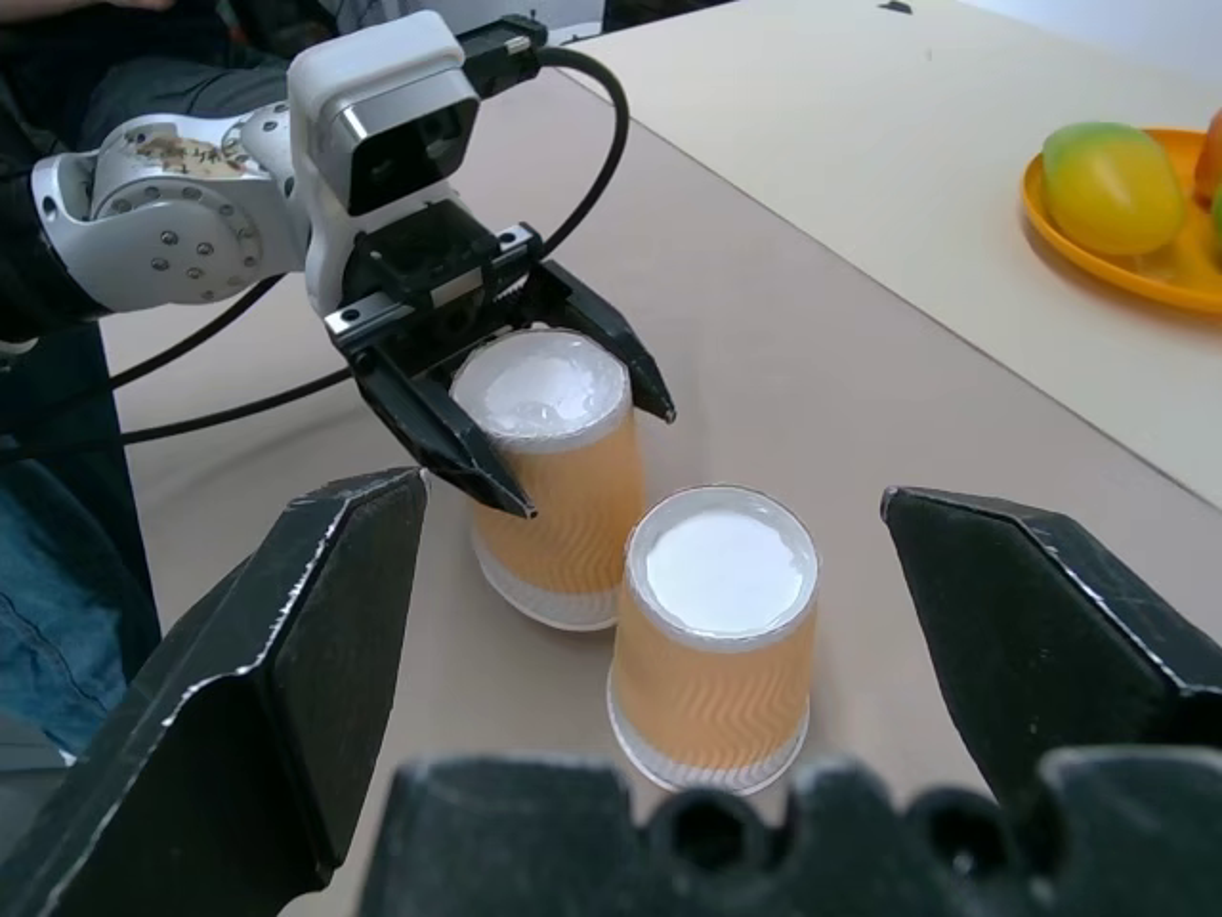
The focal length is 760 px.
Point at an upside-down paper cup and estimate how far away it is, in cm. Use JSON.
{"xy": [554, 474], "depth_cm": 23.3}
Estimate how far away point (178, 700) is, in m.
0.055
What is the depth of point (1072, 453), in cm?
32.5
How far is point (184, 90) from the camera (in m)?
1.047
